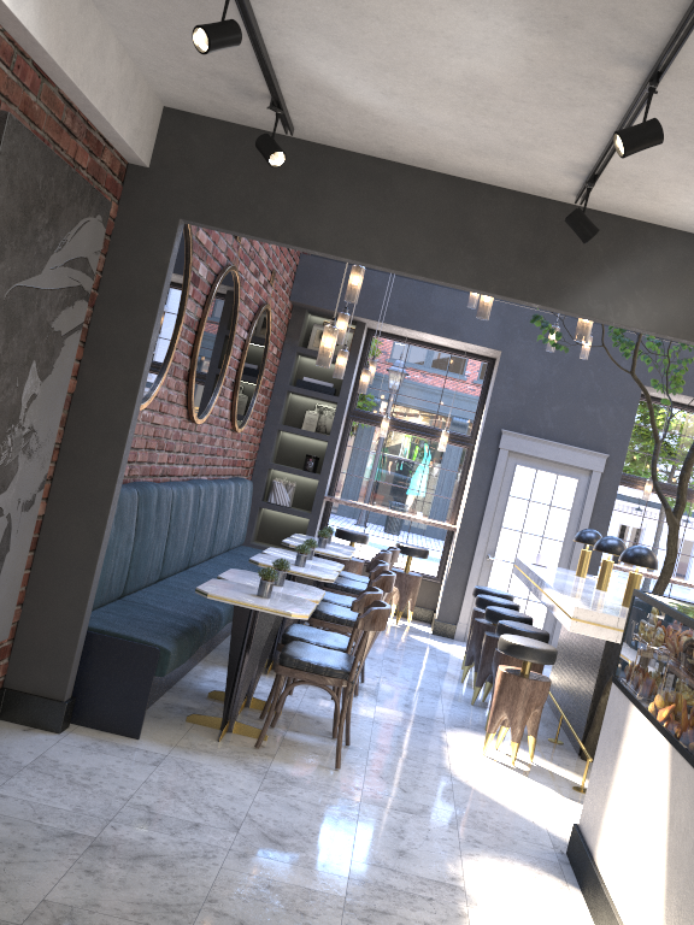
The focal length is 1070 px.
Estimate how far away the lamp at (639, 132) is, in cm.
336.6
